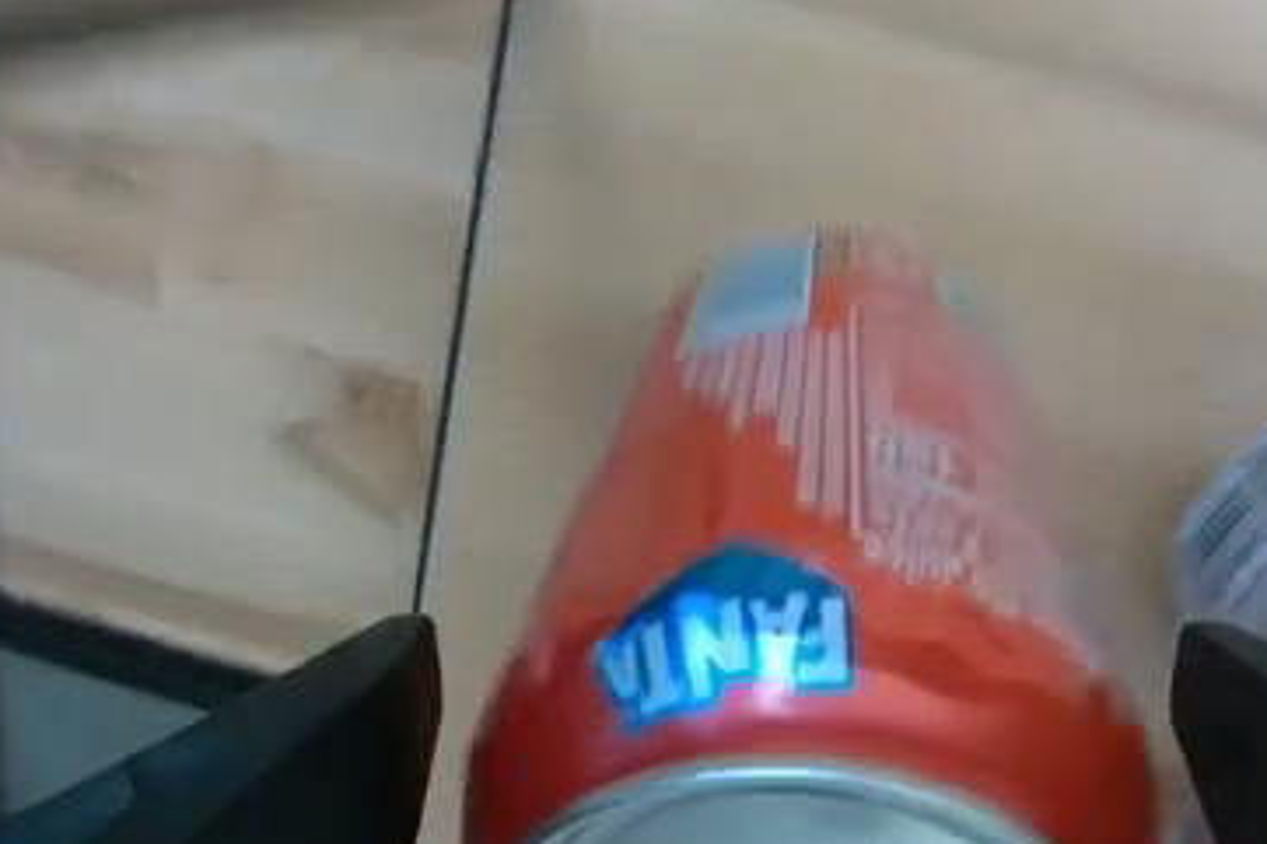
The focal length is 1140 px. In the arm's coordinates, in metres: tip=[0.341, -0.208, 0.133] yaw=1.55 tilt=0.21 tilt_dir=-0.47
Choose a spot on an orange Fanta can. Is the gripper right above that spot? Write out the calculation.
Orange Fanta can: at (799, 670)
Going straight down, the gripper lands at: (811, 668)
Error right in the picture ~ -0.001 m
Error up in the picture ~ 0.018 m
Picture right, in the arm's axes = (cos(yaw), sin(yaw)) = (cos(1.55), sin(1.55)) = (0.021, 1.000)
Picture up, in the arm's axes = (-sin(yaw), cos(yaw)) = (-1.000, 0.021)
Move = error right * picture right + error up * picture up = -0.001 * (0.021, 1.000) + 0.018 * (-1.000, 0.021) = (-0.018, -0.001) m
Goal = tip + move = (0.341, -0.208) + (-0.018, -0.001) = (0.323, -0.209) m
Distance to move = sqrt((-0.018)**2 + (-0.001)**2) = 0.018 m
Lined up (within 0.02 m)? 0.018 < 0.02, so yes
